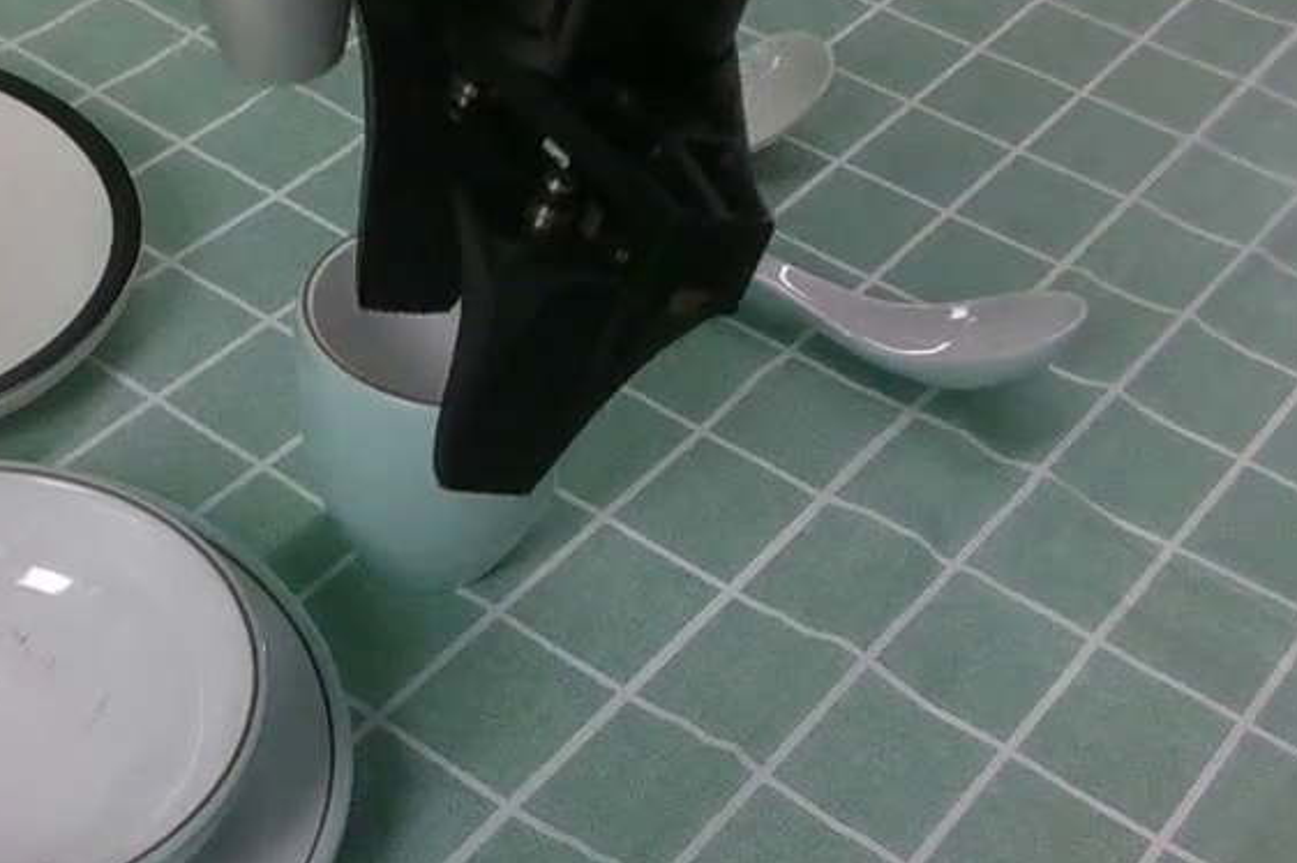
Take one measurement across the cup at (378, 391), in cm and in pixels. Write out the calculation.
Physical span ≈ 8.9 cm
Edges: (310, 273), (483, 573)
Apparent span = √((483 − 310)² + (573 − 273)²) = 346 px
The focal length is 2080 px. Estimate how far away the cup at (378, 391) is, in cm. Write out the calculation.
Distance from the camera = focal length × physical span ÷ apparent span = 2080 × 8.9 ÷ 346 = 53.5 cm
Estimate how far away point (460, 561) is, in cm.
52.4
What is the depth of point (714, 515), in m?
0.56
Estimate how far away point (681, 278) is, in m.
0.36
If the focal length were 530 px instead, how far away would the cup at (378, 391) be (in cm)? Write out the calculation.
Distance from the camera = focal length × physical span ÷ apparent span = 530 × 8.9 ÷ 346 = 13.6 cm
